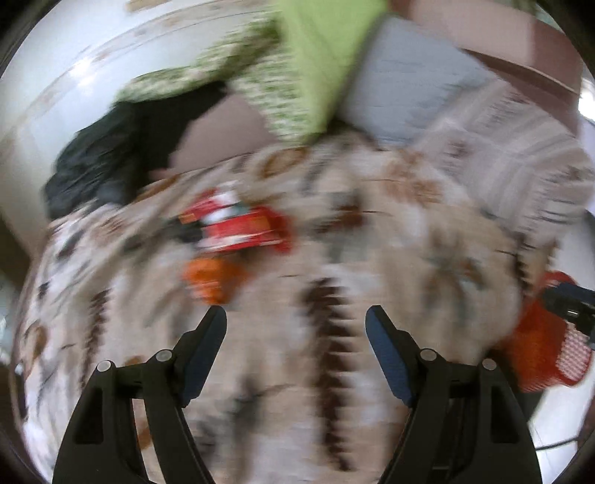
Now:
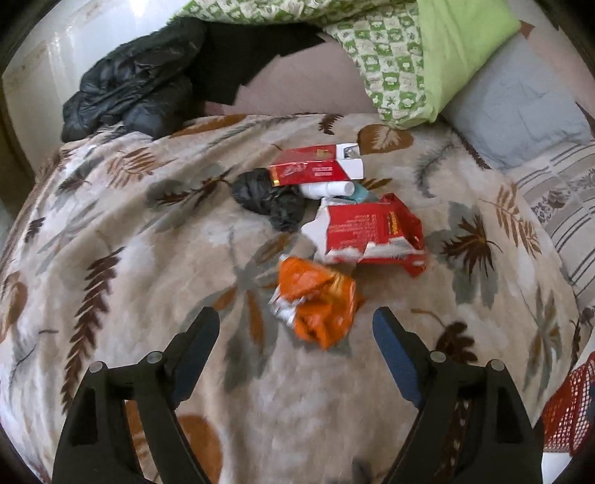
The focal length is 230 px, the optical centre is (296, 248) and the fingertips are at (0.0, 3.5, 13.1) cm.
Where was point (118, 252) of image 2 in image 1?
[110, 286]
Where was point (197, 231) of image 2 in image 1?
[154, 262]
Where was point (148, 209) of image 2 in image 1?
[124, 256]
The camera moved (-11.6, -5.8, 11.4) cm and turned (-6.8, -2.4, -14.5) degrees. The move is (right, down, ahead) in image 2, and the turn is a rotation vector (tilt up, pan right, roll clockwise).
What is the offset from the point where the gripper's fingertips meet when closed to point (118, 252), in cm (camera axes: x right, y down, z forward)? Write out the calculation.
Same point in image 1: (110, 286)
Lens distortion: too large to triangulate
Depth ≈ 20.5 cm
Right of the camera ≈ -20.5 cm
Down from the camera ≈ 0.5 cm
Offset = (right, down, depth) − fingertips = (-20.5, 0.5, 20.5) − (0.0, 3.5, 13.1) = (-20.5, -3.0, 7.4) cm
Would closing now pinch that exact spot? no
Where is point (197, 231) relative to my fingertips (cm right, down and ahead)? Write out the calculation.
Same point in image 1: (154, 262)
Lens distortion: too large to triangulate
Depth ≈ 23.1 cm
Right of the camera ≈ -10.7 cm
Down from the camera ≈ -1.8 cm
Offset = (right, down, depth) − fingertips = (-10.7, -1.8, 23.1) − (0.0, 3.5, 13.1) = (-10.7, -5.3, 10.0) cm
Would closing now pinch that exact spot? no
